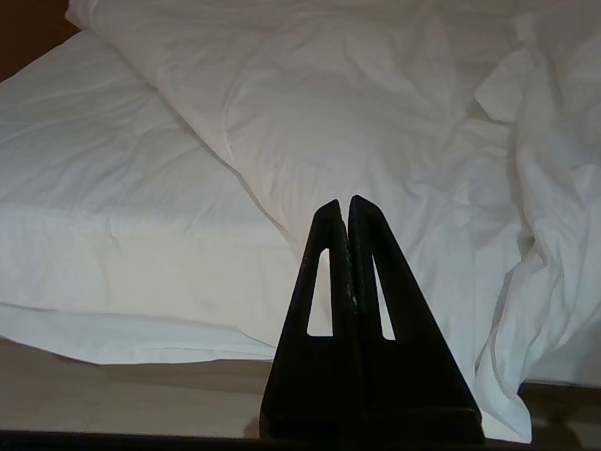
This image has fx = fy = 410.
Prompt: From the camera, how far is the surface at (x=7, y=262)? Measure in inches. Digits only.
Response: 22.5

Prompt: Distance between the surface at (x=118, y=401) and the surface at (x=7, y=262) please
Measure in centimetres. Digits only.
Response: 44.0

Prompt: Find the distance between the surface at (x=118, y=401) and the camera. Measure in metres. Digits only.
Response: 0.869

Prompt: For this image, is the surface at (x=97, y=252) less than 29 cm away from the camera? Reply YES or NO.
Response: NO

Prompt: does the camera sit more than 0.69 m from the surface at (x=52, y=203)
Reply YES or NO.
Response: NO

